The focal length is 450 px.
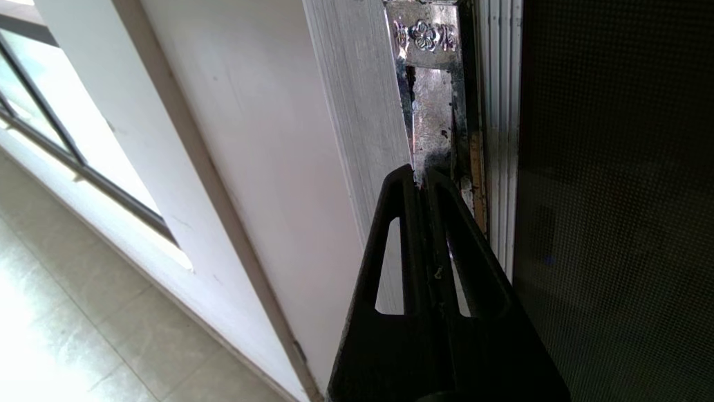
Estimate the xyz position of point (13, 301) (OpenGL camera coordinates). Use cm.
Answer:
(-169.1, -49.4, -230.2)

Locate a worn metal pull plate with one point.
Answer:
[431, 81]

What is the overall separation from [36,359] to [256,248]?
1.631 m

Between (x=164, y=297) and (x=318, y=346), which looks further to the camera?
(x=164, y=297)

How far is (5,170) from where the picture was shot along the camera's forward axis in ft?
11.215

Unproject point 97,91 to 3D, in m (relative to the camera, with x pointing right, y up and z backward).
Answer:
(-0.555, 0.235, -0.986)

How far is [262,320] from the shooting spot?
1.191 meters

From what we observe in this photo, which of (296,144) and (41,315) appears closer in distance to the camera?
(296,144)

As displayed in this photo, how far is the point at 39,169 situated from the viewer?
2.671 metres

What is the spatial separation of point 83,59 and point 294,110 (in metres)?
0.622

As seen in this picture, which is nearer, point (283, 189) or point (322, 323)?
point (283, 189)

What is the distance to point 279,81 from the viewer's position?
0.542m

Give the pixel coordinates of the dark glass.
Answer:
[663, 186]

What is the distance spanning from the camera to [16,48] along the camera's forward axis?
162.3 cm

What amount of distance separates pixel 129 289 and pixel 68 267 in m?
0.477

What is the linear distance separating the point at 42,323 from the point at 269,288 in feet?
5.462

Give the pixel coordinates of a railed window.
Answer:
(6, 61)

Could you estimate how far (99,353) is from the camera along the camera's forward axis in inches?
76.50

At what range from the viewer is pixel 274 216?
80.5cm

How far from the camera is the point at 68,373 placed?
189.7 cm
